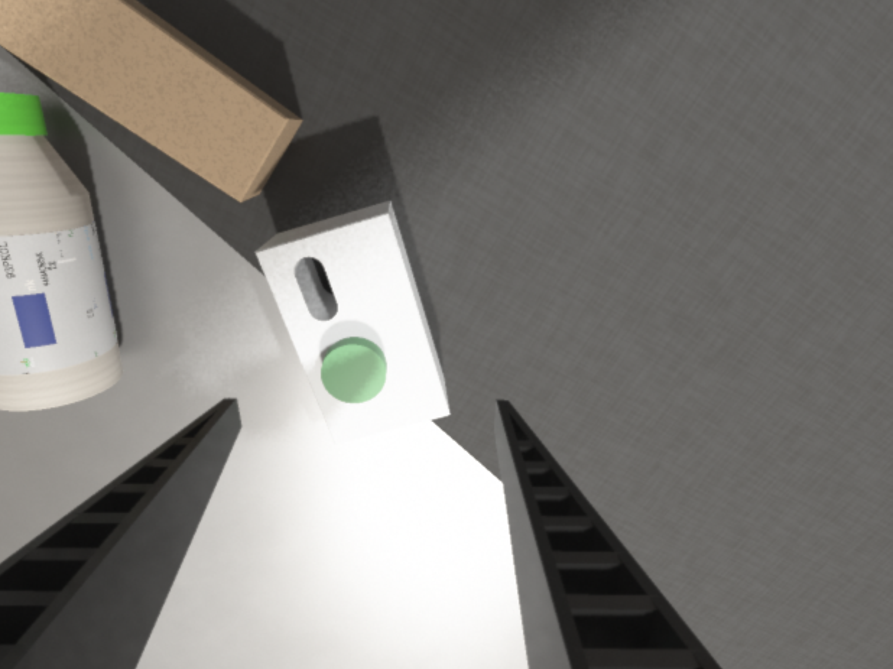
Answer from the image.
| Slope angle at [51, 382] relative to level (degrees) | 32 |
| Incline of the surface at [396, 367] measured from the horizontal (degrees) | 0 |
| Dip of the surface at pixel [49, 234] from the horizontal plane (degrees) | 55 |
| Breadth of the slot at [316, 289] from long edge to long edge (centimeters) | 1 |
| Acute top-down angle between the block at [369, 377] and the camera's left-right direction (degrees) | 75 |
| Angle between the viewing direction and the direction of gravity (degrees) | 22 |
